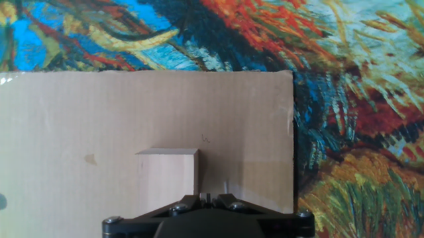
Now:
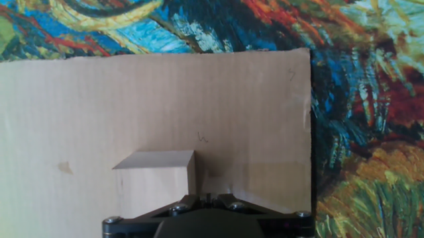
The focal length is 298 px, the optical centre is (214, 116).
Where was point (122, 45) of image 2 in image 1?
[144, 63]
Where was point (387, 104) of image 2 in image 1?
[355, 117]
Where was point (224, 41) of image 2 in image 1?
[226, 62]
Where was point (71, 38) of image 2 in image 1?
[104, 56]
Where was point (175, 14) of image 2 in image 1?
[188, 41]
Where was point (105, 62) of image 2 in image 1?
[130, 75]
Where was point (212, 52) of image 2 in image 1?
[215, 71]
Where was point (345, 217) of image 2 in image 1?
[322, 212]
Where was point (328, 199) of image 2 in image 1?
[308, 196]
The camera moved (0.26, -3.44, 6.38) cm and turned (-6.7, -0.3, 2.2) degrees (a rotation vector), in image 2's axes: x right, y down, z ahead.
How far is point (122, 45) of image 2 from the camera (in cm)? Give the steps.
In image 1: (144, 63)
Lens distortion: small
Corrected for the turn = (144, 63) rotated by (6.7, 0.3, -2.2) degrees = (141, 29)
Disparity in x = 141 − 122 = 19 px
Pixels from centre = 141 − 214 = -73 px
Depth = (focal length × move right − pixels from centre × move ahead) / disparity = (298 × 0.26 − (-73) × 6.38) / 19 = (77.48 − (-465.74)) / 19 = 543.22 / 19 = 28.6 cm
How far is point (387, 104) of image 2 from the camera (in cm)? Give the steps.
In image 1: (355, 117)
Lens distortion: small
Corrected for the turn = (355, 117) rotated by (6.7, 0.3, -2.2) degrees = (357, 76)
Disparity in x = 357 − 387 = -30 px
Pixels from centre = 357 − 214 = 143 px
Depth = (focal length × move right − pixels from centre × move ahead) / disparity = (298 × 0.26 − 143 × 6.38) / (-30) = (77.48 − 912.34) / (-30) = -834.86 / (-30) = 27.8 cm
